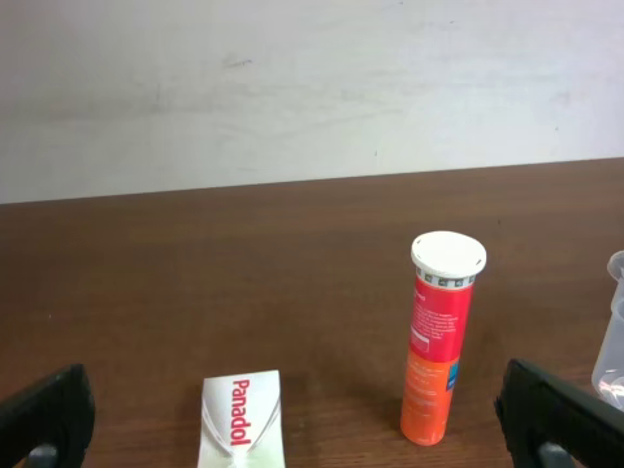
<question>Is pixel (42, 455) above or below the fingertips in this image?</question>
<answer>below</answer>
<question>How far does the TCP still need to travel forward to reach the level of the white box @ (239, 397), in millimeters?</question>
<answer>120mm</answer>
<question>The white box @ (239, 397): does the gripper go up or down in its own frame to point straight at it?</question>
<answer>down</answer>
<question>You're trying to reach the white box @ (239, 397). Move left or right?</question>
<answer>left</answer>
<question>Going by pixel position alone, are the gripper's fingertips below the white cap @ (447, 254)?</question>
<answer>yes</answer>
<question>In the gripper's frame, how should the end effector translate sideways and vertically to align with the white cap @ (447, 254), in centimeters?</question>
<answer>right: 7.1cm; down: 2.4cm</answer>
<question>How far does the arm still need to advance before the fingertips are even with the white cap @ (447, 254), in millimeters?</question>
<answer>105mm</answer>
